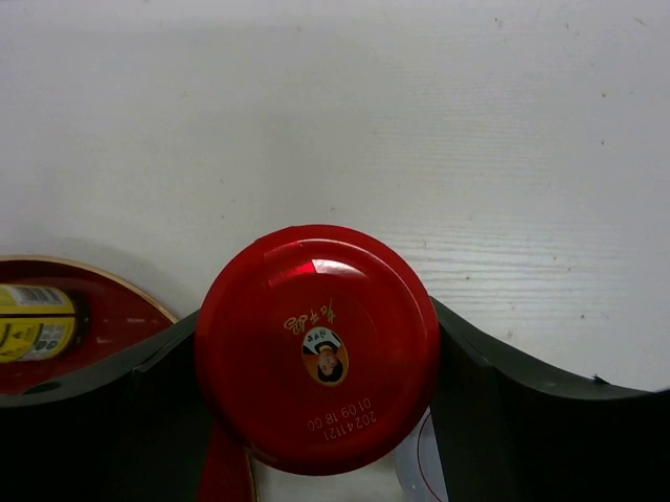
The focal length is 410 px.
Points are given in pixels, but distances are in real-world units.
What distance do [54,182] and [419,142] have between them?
24.9 centimetres

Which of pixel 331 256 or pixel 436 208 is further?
pixel 436 208

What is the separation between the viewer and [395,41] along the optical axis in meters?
0.278

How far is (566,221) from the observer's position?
252 mm

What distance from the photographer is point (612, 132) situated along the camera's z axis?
0.258 meters

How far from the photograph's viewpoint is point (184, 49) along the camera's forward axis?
0.945 feet

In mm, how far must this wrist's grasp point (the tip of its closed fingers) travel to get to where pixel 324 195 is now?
129

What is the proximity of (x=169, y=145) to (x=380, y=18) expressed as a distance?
0.169 meters

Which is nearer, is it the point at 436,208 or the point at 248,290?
the point at 248,290

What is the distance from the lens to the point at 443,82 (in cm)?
27.1

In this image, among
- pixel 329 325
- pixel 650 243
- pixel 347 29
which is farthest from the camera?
pixel 347 29

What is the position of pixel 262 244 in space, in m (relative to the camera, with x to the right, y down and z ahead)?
(-0.020, -0.003, 0.112)

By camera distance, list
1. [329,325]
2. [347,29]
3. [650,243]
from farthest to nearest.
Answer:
1. [347,29]
2. [650,243]
3. [329,325]

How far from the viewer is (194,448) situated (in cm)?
8.0

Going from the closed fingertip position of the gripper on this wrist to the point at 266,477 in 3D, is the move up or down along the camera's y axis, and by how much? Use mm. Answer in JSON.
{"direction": "down", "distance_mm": 113}

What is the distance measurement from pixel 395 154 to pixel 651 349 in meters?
0.191

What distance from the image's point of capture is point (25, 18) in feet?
0.989

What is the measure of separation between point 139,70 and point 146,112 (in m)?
0.033

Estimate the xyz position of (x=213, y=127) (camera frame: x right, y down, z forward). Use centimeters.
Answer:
(-8.4, -8.6, 27.7)

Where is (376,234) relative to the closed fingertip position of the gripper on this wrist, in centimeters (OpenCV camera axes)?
(3.0, -3.2, 10.9)

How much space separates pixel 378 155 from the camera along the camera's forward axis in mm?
266

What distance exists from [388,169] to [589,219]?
127 millimetres

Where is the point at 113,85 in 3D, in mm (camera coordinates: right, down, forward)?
(-158, -120, 288)

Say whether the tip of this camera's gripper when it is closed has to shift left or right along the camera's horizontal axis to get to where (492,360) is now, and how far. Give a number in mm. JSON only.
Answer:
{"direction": "right", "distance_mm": 38}

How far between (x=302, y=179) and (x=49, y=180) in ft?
0.577

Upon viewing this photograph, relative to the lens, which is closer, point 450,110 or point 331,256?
point 331,256

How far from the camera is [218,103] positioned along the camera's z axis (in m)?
0.280
